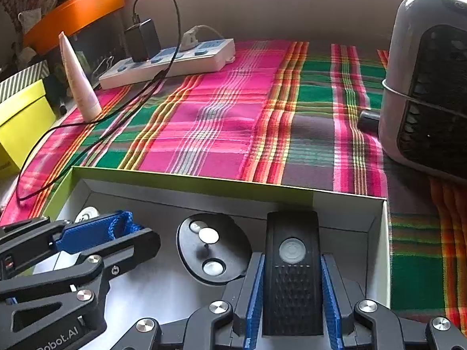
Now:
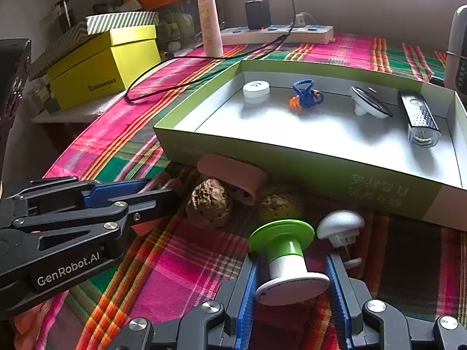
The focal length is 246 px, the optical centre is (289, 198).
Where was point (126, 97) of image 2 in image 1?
[17, 191]
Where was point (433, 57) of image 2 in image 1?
[375, 61]
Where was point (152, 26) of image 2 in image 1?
[39, 81]
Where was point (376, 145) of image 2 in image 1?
hidden
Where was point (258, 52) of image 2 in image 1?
[134, 102]
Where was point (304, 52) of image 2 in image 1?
[181, 96]
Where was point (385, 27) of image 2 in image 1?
[312, 23]
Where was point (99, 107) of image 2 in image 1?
[3, 197]
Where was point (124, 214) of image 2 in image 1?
moved
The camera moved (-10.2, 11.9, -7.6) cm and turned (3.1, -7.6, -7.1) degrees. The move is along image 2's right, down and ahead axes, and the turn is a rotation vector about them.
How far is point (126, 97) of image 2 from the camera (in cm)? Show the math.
Same point in image 1: (17, 191)
Lens distortion: too large to triangulate
Depth by eye ≈ 31.5 cm
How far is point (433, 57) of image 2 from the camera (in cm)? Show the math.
Same point in image 1: (375, 61)
Lens distortion: too large to triangulate
Depth by eye ≈ 36.6 cm
